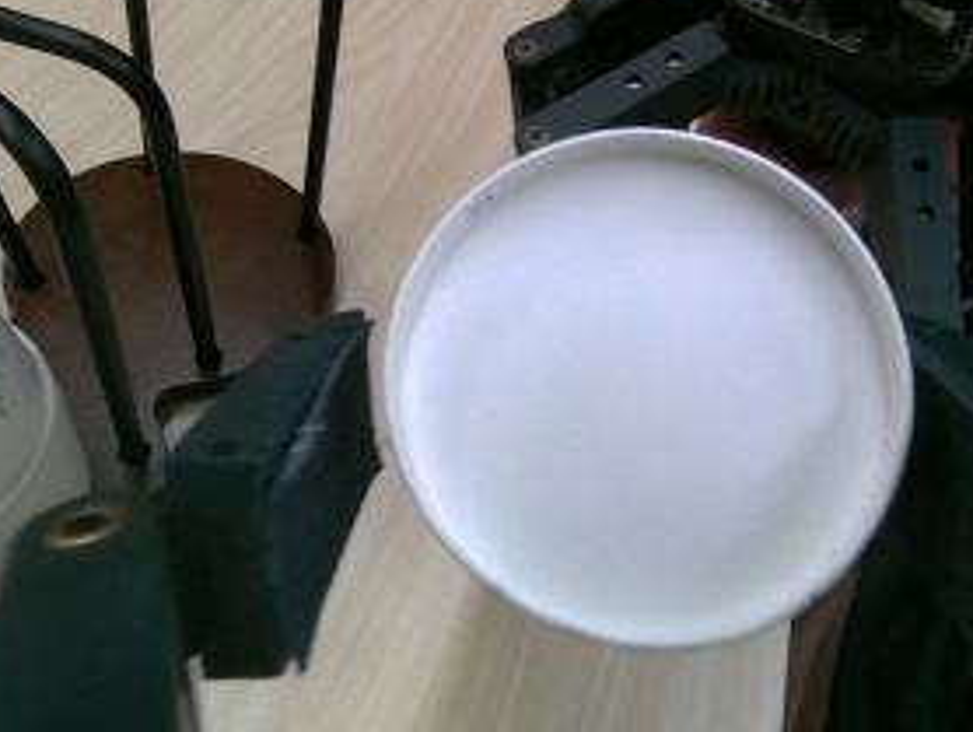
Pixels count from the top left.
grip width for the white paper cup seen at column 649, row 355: 5 centimetres
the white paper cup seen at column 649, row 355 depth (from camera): 8 centimetres
